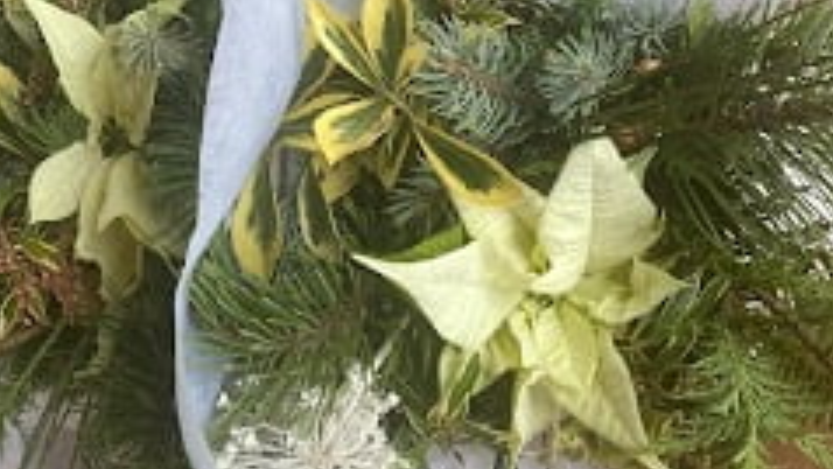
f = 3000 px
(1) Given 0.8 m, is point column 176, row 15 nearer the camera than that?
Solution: No
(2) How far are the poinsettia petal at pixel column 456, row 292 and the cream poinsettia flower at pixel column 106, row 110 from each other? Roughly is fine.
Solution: 0.2 m
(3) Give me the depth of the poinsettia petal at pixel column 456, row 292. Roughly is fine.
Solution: 1.4 m
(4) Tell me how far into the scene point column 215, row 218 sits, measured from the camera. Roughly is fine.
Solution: 1.4 m
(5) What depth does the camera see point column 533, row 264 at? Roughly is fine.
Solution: 1.4 m
